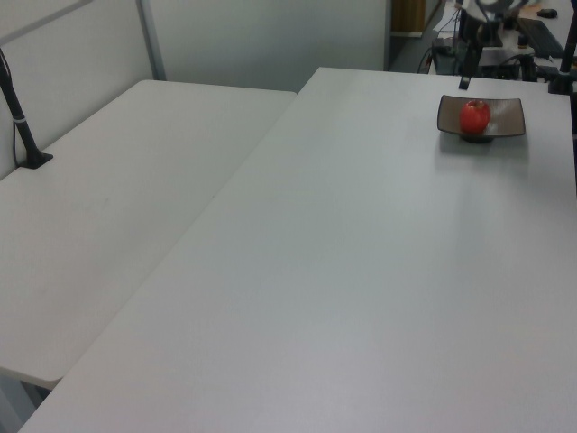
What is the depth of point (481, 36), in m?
1.25
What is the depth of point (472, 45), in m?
1.27
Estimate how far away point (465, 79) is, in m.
1.31
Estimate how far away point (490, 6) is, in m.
1.10
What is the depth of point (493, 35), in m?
1.26
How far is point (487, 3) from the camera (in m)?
1.09
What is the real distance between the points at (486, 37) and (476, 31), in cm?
2.8
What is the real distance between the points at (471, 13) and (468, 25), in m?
0.03
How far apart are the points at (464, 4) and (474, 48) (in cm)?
10.1
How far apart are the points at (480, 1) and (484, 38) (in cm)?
16.4
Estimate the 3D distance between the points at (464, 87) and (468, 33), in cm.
12.5
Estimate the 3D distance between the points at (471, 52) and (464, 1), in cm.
11.9
